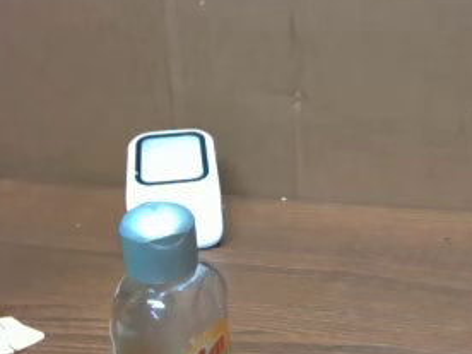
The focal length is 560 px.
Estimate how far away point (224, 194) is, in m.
0.68
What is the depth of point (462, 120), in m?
0.57
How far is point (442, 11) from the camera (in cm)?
53.1
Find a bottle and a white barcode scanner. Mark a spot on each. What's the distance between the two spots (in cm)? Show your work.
Bottle: pixel (171, 334), depth ~ 23.5 cm
White barcode scanner: pixel (171, 154), depth ~ 57.1 cm
Offset across the image ~ 13.7 cm
Depth offset = 57.1 - 23.5 = 33.6 cm
Straight-line distance = sqrt(offset across the image**2 + depth offset**2) = sqrt(13.7**2 + 33.6**2) = 36.3 cm
